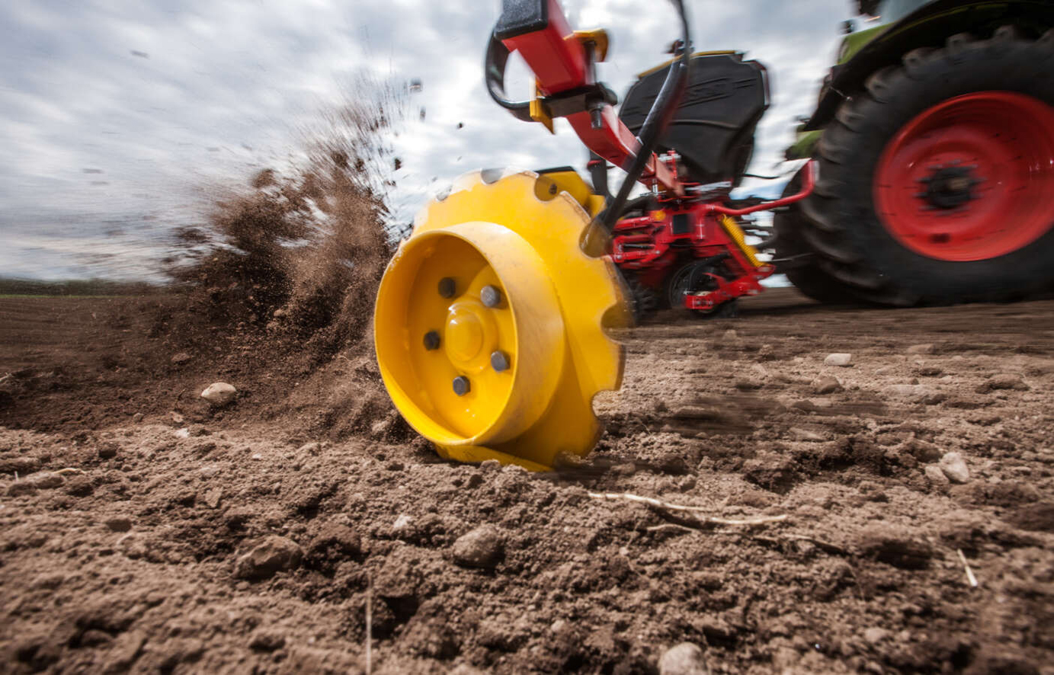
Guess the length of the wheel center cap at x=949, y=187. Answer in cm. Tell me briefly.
Roughly 30 centimeters.
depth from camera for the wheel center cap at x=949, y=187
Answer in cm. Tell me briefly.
Its depth is about 282 centimeters.
